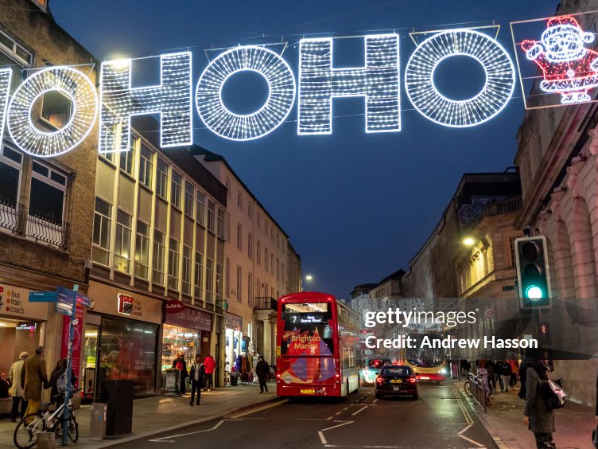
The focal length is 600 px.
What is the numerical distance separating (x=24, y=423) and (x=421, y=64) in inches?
403

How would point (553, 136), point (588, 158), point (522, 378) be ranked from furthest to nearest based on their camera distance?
point (553, 136) > point (588, 158) > point (522, 378)

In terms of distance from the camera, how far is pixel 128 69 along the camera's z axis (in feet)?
36.0

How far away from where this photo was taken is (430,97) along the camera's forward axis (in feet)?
32.3

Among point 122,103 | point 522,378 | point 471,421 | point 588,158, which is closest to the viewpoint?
point 522,378

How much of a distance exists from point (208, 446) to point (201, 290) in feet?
74.5

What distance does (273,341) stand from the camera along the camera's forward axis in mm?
50636

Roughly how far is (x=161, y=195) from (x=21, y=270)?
1221 centimetres

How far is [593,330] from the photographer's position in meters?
23.0

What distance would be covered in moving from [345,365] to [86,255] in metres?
11.8

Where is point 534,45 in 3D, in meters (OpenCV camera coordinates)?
(4.18, -3.17, 10.85)

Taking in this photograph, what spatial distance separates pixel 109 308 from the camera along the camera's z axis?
23404 millimetres

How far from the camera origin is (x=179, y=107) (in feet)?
35.6

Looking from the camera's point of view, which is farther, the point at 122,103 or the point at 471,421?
the point at 471,421

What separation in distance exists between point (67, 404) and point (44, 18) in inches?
543

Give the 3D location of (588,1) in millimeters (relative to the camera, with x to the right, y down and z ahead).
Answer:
(10485, -8078, 22247)

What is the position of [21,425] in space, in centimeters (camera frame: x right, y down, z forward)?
(-558, 403, 1164)

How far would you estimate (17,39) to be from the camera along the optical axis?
1842cm

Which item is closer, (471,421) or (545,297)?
(545,297)

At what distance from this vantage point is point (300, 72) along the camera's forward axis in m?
10.5

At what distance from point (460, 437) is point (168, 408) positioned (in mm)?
11381

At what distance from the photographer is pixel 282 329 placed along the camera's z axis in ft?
79.2
